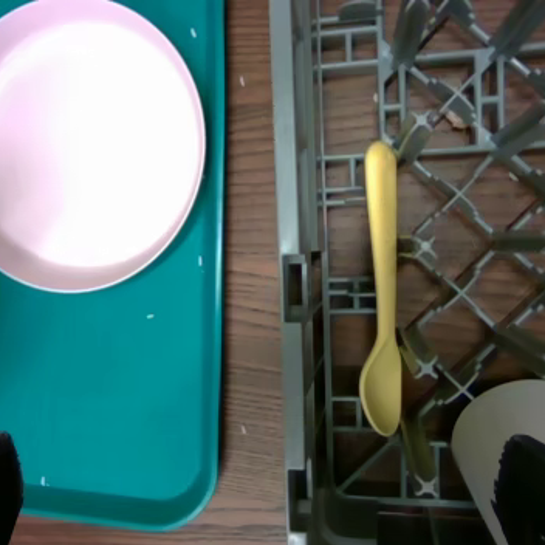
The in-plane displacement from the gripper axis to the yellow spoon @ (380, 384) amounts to 2.5 inches right and 3.5 inches down.
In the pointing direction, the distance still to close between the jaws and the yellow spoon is 5.6 inches.
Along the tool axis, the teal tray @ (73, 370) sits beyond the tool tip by 8.6 inches.
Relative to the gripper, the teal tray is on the left.
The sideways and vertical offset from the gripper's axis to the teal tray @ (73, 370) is 5.1 inches left and 5.3 inches down.
